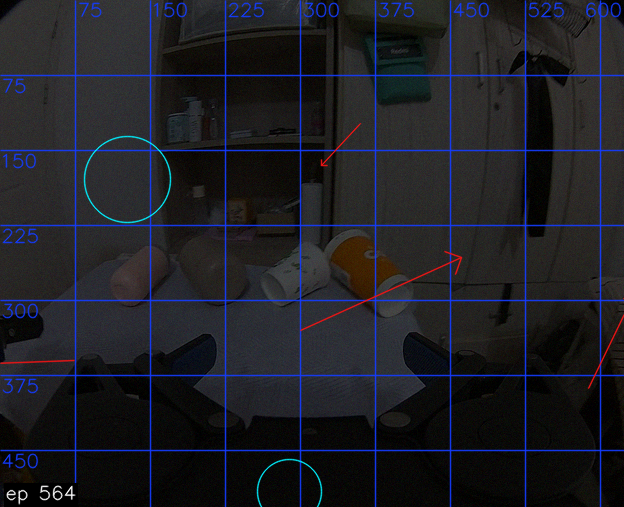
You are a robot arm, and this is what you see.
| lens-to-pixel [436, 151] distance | 61.2cm |
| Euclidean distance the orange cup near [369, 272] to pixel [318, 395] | 18.7cm |
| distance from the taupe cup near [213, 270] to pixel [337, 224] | 41.2cm |
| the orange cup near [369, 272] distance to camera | 38.5cm |
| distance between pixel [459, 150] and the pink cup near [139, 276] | 72.8cm |
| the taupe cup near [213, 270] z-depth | 36.3cm |
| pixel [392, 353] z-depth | 31.5cm |
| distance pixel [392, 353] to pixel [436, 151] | 53.0cm |
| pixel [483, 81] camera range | 51.6cm |
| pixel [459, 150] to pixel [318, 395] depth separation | 34.8cm |
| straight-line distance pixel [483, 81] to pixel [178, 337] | 84.2cm |
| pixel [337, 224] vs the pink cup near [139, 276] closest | The pink cup near [139, 276] |
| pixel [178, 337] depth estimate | 32.5cm |
